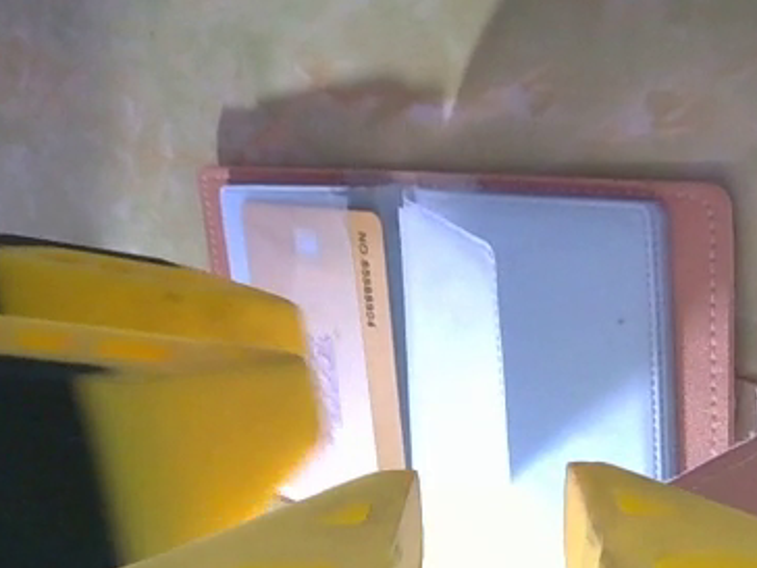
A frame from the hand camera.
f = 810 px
- distance camera the thin tan credit card at <369, 234>
1. 0.108 m
2. 0.201 m
- 2
- Is the gripper's aim off the thin tan credit card at <369, 234> by no more than 0.01 m?
1. Yes
2. No
- 2
